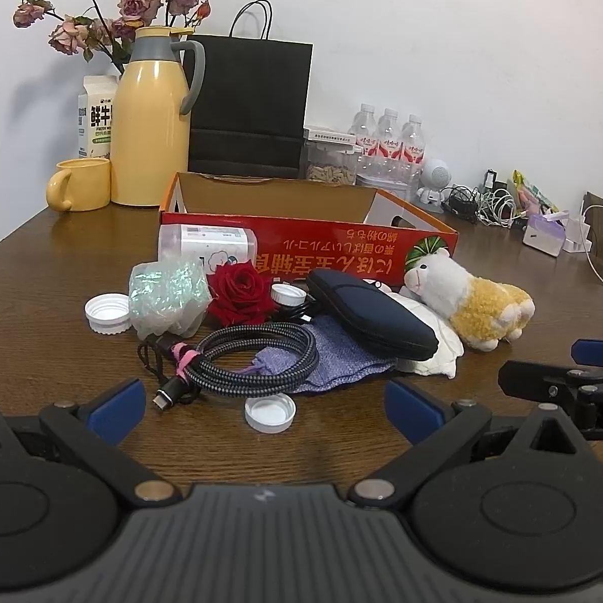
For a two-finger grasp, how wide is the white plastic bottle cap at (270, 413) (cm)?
3
